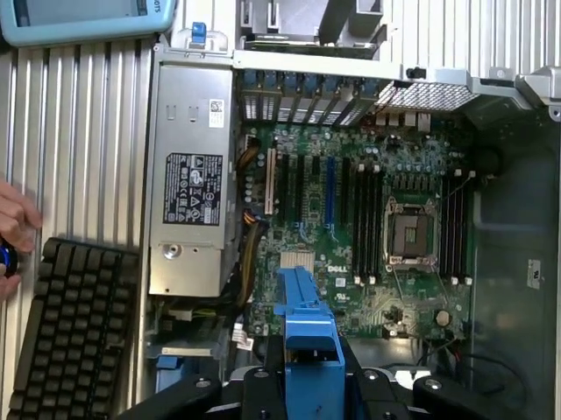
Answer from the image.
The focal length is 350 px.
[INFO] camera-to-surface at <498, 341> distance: 427 mm
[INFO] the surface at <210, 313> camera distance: 386 mm
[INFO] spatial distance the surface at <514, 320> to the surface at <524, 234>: 102 mm
